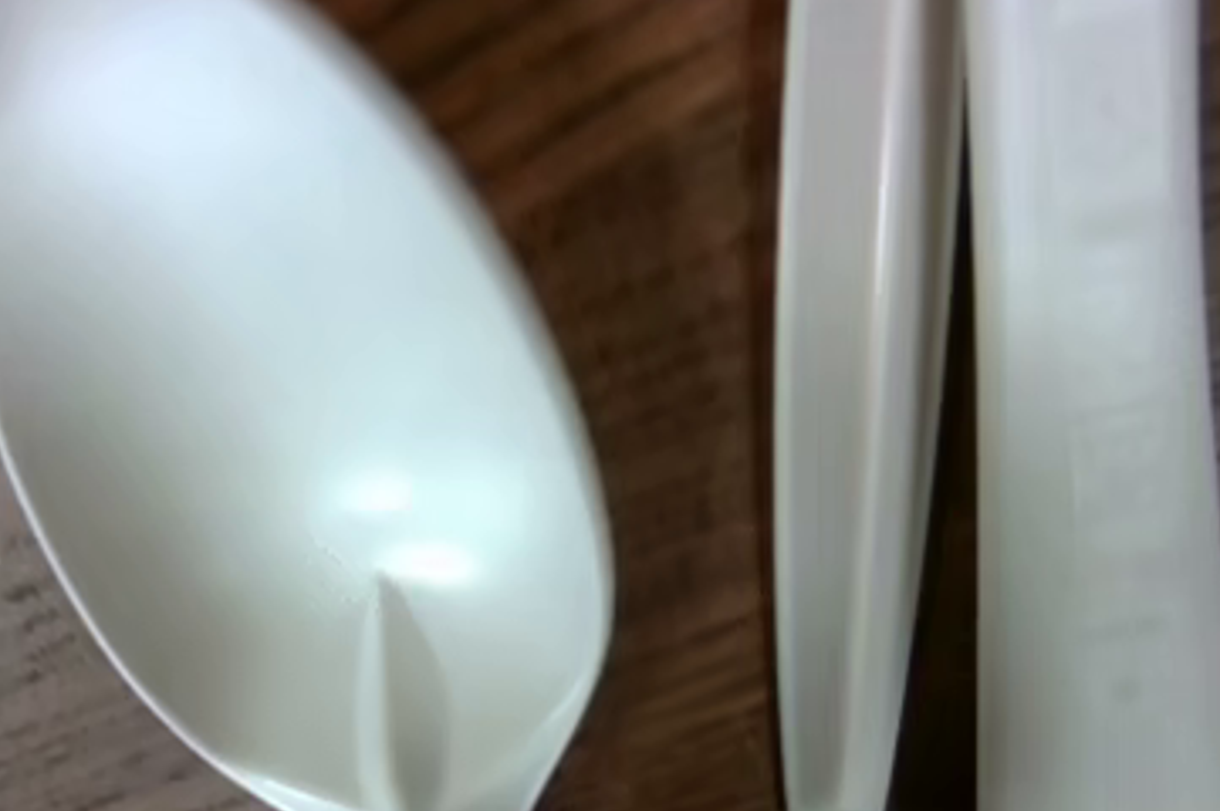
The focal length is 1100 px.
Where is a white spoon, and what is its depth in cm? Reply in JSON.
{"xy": [275, 393], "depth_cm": 7.7}
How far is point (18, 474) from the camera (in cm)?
8.1
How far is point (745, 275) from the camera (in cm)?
7.5
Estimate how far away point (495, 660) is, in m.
0.083
